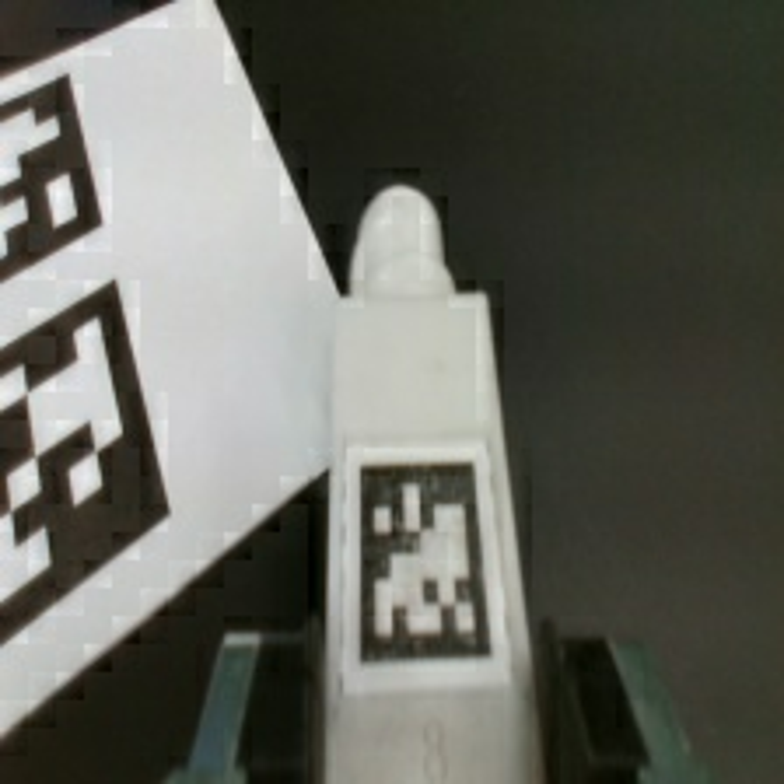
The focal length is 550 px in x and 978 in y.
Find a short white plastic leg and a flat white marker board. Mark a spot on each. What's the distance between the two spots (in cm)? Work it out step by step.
Short white plastic leg: pixel (414, 351), depth ≈ 8.9 cm
Flat white marker board: pixel (218, 218), depth ≈ 15.8 cm
Offset across the image ≈ 5.9 cm
Depth offset = 15.8 - 8.9 = 6.9 cm
Straight-line distance = √(offset across the image² + depth offset²) = √(5.9² + 6.9²) = 9.1 cm
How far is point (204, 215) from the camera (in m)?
0.16
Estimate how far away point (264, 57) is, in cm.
18.9
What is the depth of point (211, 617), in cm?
11.5
